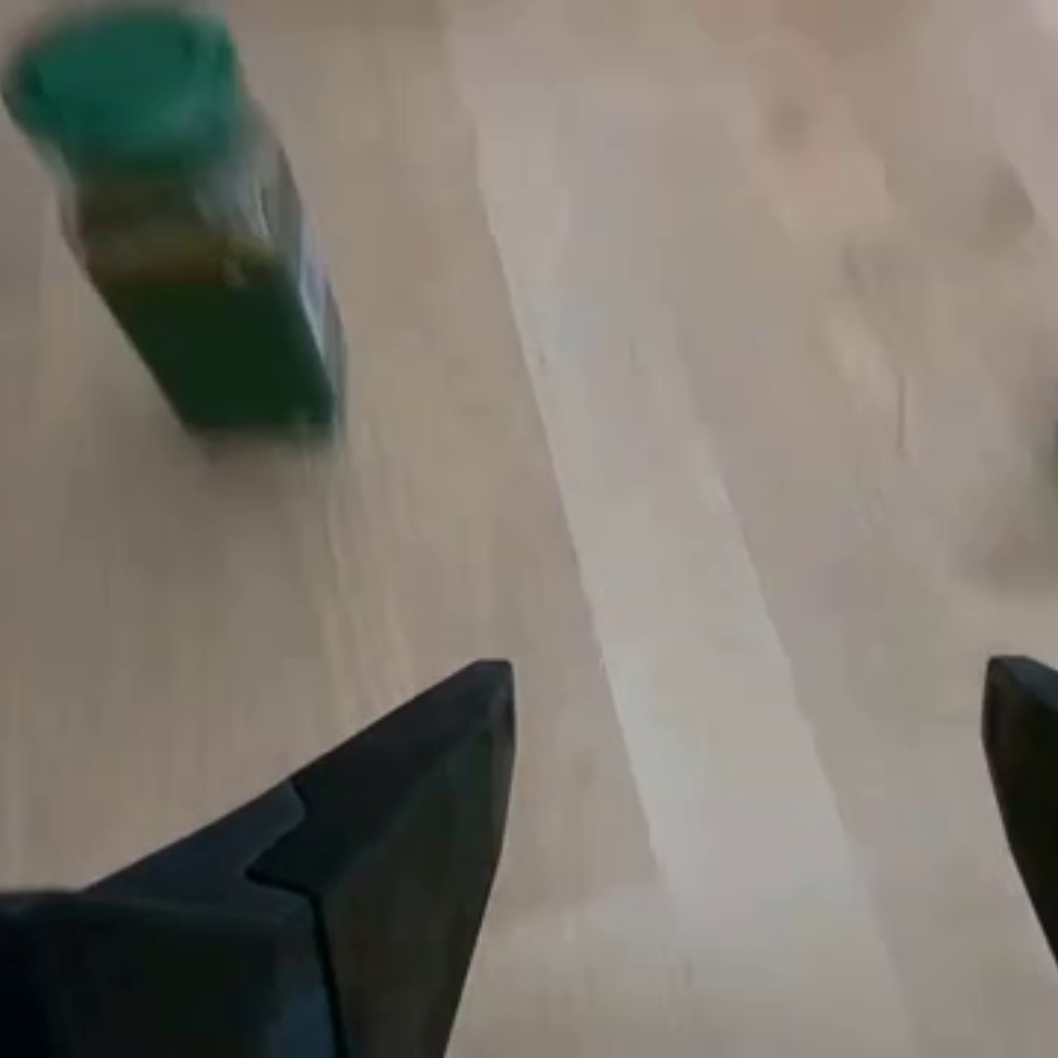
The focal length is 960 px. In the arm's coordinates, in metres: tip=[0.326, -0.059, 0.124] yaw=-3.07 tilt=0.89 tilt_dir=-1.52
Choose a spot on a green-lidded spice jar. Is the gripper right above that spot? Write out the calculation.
Green-lidded spice jar: pixel (142, 121)
Spot straight below the gripper: (683, 898)
Offset right in the image ≈ -0.108 m
Offset up in the image ≈ 0.118 m
Image right, in the arm's axes = (cos(yaw), sin(yaw)) = (cos(-3.07), sin(-3.07)) = (-0.997, -0.072)
Image up, in the arm's axes = (-sin(yaw), cos(yaw)) = (0.072, -0.997)
Move = offset right · image right + offset up · image up = -0.108 · (-0.997, -0.072) + 0.118 · (0.072, -0.997) = (0.116, -0.110) m
Goal = tip + move = (0.326, -0.059) + (0.116, -0.110) = (0.442, -0.169) m
Distance to move = √(0.116² + (-0.110)²) = 0.160 m
Lined up (within 0.02 m)? 0.160 ≥ 0.02, so no
